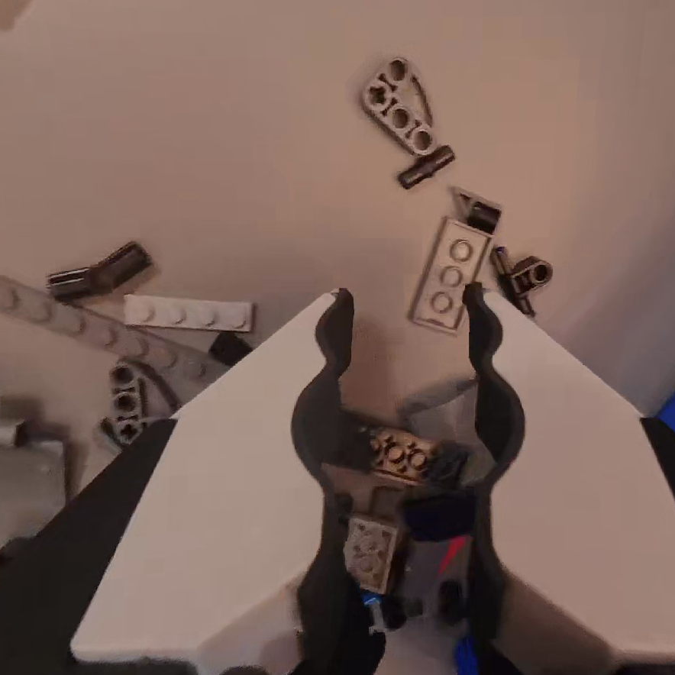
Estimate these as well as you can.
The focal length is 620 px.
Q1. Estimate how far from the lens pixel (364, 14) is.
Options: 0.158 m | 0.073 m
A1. 0.158 m

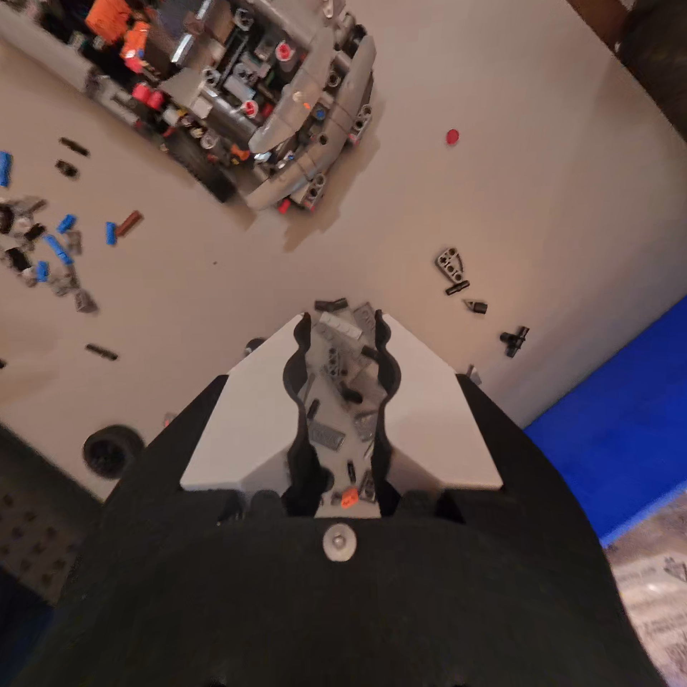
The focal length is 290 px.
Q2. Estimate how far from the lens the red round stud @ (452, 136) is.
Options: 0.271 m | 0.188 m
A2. 0.188 m

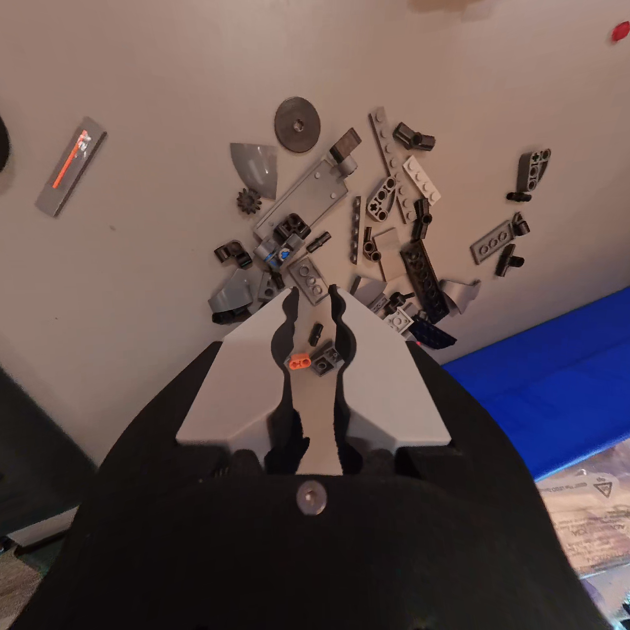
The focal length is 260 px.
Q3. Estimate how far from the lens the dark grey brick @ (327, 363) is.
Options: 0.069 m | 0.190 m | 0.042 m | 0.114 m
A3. 0.190 m

